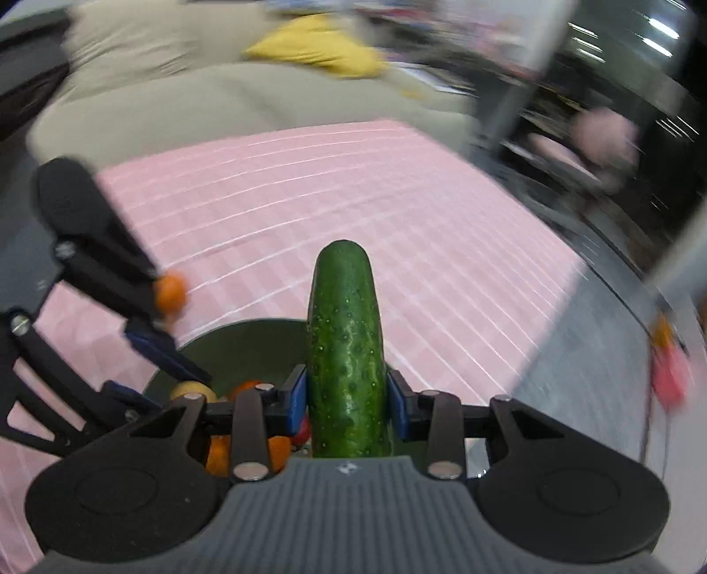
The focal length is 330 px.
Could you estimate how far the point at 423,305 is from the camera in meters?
0.406

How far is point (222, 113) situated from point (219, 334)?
0.644m

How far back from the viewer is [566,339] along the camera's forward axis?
3.637 ft

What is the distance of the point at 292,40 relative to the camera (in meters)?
1.000

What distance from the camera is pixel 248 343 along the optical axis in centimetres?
24.2

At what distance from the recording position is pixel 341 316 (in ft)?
0.440

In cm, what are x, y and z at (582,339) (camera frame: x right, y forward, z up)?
(97.7, 114.3, -16.8)

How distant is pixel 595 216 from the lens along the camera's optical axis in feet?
7.872

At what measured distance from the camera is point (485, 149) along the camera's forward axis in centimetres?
232.1

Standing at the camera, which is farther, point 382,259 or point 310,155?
point 310,155

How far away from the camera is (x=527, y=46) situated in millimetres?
1671

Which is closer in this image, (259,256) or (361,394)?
(361,394)

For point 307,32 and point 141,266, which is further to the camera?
point 307,32

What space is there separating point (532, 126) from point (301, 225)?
2472mm

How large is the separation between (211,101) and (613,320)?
1.950 m

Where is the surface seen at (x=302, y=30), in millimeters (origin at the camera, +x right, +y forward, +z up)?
(-197, 1024, 1107)

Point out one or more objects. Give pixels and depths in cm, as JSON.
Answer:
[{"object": "cucumber", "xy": [344, 349], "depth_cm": 12.6}]

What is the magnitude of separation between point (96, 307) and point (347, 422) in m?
0.315
